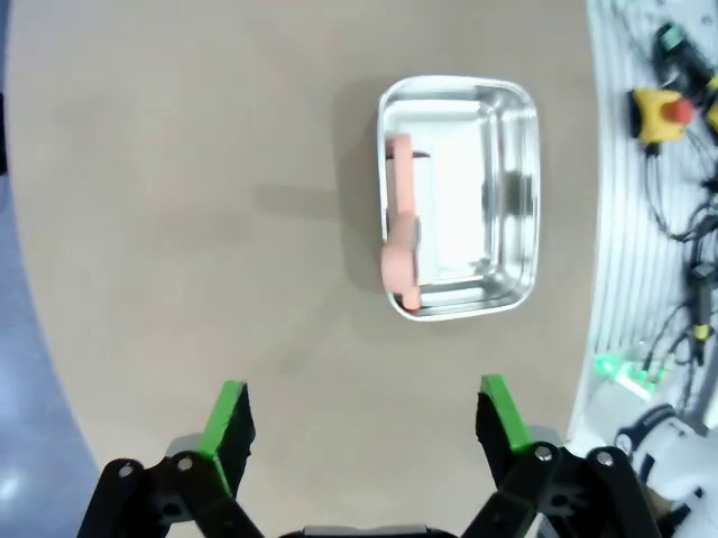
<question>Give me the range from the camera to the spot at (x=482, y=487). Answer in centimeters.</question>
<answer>It's about 46.0 cm away.</answer>
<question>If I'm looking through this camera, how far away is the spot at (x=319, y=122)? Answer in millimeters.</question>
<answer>Roughly 316 mm from the viewpoint.</answer>
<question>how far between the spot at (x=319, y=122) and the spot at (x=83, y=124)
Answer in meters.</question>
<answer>Approximately 0.213 m.</answer>
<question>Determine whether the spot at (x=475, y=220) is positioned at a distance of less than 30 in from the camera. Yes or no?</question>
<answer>Yes</answer>
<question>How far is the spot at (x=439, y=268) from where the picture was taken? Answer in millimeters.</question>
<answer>Roughly 363 mm from the viewpoint.</answer>
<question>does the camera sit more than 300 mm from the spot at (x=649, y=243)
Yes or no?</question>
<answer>Yes</answer>
